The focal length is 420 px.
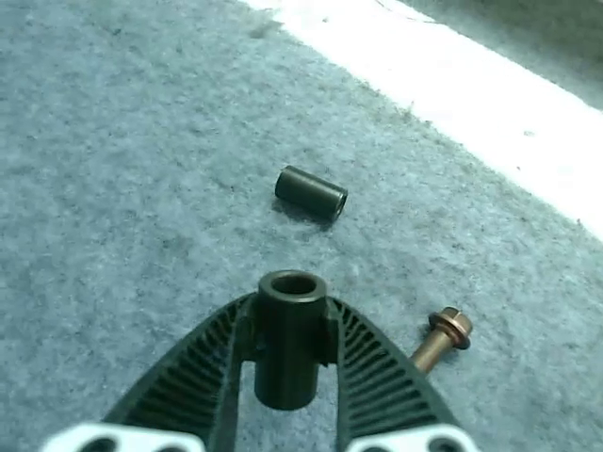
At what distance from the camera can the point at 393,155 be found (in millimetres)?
248

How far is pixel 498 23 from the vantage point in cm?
32.0

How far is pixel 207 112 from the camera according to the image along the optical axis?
0.26 m

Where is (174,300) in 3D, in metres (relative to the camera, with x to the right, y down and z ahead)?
(-0.064, 0.034, 0.197)

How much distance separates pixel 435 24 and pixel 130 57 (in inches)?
8.50

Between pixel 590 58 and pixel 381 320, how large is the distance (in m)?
0.26

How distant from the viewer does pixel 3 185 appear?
0.730ft

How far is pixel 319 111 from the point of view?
0.26m

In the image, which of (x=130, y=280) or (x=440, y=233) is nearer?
(x=130, y=280)

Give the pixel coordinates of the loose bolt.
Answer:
(440, 337)

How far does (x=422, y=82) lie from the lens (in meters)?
0.28

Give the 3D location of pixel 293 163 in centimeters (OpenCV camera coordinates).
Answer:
(-1.1, -3.6, 24.0)

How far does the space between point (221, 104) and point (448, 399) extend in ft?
0.66

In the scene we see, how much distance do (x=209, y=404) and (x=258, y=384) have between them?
0.142ft

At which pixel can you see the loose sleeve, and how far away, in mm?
(310,192), 214 mm

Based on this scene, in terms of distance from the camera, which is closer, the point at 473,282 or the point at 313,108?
the point at 473,282

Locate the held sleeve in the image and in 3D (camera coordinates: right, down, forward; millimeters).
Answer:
[290,330], at (-6, 28, 117)

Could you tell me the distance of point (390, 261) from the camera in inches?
8.37

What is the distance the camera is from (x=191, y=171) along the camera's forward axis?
234mm

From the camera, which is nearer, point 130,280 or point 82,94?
point 130,280
